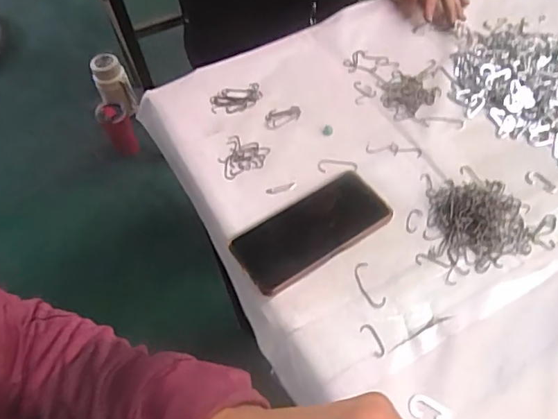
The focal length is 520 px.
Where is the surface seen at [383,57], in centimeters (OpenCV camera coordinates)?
(14.3, -20.7, 70.5)

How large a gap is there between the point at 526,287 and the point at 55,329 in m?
0.42

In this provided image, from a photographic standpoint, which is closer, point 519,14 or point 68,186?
point 519,14

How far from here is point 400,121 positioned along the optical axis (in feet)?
2.09

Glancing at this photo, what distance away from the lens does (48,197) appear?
1694 millimetres

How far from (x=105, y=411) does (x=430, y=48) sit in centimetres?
61.3

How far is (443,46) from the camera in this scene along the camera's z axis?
708 millimetres

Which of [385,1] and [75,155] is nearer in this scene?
[385,1]

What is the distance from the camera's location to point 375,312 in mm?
498

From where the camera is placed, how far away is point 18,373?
1.091 feet

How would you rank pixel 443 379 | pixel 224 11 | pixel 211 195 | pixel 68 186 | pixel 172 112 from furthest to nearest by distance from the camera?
pixel 68 186
pixel 224 11
pixel 172 112
pixel 211 195
pixel 443 379

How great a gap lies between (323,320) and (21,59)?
5.703 ft

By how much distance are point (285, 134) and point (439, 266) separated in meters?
0.25

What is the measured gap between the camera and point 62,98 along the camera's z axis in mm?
1753

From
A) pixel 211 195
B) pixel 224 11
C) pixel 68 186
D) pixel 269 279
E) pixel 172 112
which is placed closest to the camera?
pixel 269 279

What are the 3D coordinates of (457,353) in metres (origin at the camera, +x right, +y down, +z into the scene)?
(0.167, 0.134, 0.468)

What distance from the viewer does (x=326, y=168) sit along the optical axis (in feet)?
1.98

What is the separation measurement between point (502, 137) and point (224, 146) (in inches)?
13.31

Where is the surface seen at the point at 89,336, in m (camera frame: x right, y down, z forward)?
(-0.125, 0.084, 0.346)

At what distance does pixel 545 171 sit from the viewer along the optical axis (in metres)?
0.58

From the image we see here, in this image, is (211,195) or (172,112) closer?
(211,195)

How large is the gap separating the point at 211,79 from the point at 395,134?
0.841 ft

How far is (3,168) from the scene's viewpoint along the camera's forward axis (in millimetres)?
1738
